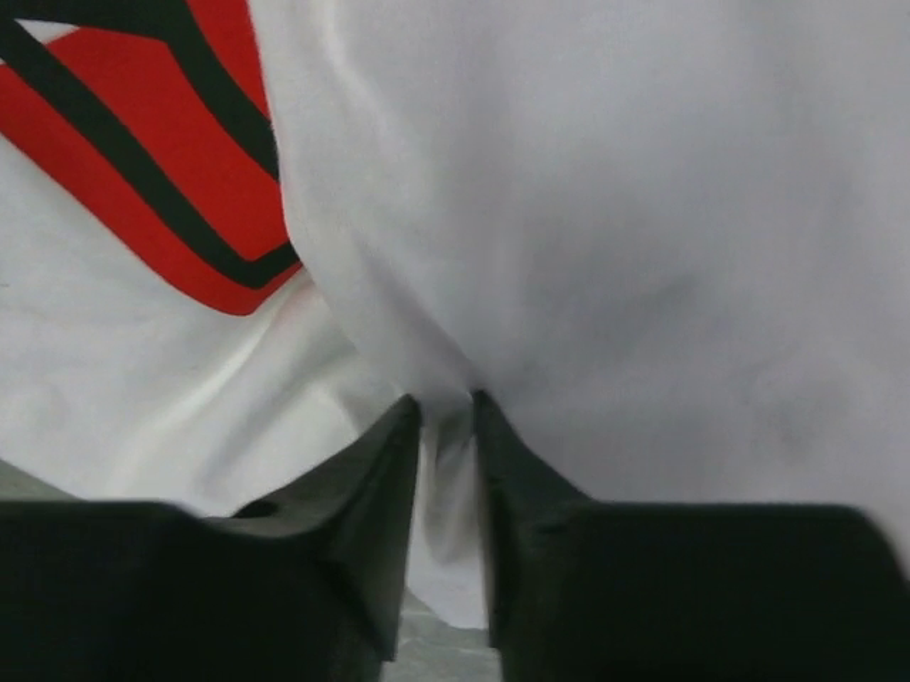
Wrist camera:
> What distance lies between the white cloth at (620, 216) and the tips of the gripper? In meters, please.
0.067
